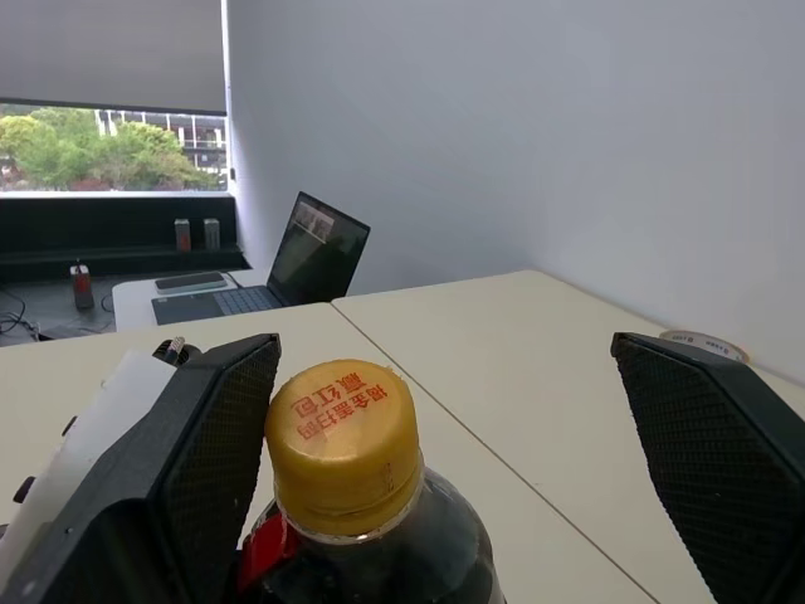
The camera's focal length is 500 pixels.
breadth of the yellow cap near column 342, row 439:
1.0 in
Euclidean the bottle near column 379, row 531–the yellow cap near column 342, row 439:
0.7 in
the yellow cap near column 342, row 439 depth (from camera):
3.1 in
